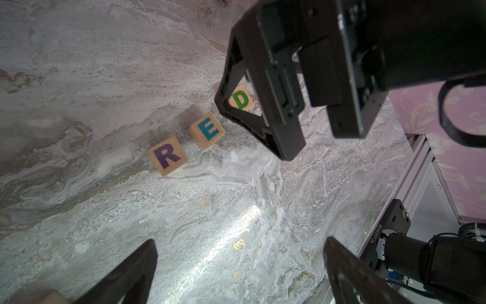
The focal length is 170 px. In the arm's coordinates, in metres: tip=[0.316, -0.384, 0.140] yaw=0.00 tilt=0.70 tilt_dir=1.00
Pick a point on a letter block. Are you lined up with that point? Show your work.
Letter block: at (166, 153)
Going straight down, the gripper lands at: (199, 204)
Error right in the picture ~ -0.039 m
Error up in the picture ~ 0.055 m
Picture right, in the arm's axes = (cos(yaw), sin(yaw)) = (cos(0.00), sin(0.00)) = (1.000, 0.000)
Picture up, in the arm's axes = (-sin(yaw), cos(yaw)) = (0.000, 1.000)
Move = error right * picture right + error up * picture up = -0.039 * (1.000, 0.000) + 0.055 * (0.000, 1.000) = (-0.039, 0.055) m
Goal = tip + move = (0.316, -0.384) + (-0.039, 0.055) = (0.277, -0.329) m
Length of the move = sqrt((-0.039)**2 + 0.055**2) = 0.067 m
Lined up (within 0.02 m)? 0.067 >= 0.02, so no
